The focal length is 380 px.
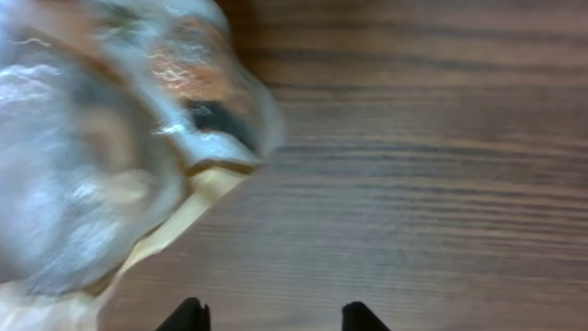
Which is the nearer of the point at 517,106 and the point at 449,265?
the point at 517,106

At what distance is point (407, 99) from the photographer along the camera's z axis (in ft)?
0.43

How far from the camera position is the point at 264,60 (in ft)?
0.43

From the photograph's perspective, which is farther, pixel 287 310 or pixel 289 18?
pixel 287 310

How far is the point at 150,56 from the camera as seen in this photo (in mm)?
130

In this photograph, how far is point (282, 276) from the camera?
176mm

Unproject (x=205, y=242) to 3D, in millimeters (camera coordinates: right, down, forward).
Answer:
(-40, 35, 171)

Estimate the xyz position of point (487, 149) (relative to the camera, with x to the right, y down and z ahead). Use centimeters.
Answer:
(6.9, -0.6, 13.7)

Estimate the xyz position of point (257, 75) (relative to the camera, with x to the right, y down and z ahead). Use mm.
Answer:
(-13, -31, 133)

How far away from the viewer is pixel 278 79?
13.3 centimetres

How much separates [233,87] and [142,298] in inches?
5.03

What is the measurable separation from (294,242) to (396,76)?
81 mm

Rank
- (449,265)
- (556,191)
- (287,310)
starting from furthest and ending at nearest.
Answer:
(287,310) > (449,265) > (556,191)

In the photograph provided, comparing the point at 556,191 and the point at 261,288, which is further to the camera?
the point at 261,288

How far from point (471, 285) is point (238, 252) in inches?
4.13

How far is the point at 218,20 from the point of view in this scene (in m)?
0.12

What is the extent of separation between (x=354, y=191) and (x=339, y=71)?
4.8 cm

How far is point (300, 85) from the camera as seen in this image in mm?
133

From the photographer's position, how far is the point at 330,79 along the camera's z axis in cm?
13.1

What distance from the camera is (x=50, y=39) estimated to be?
0.415ft

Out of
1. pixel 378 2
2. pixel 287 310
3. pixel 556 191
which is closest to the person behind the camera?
pixel 378 2

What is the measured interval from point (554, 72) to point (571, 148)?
3.0 cm

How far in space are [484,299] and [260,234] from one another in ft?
0.35
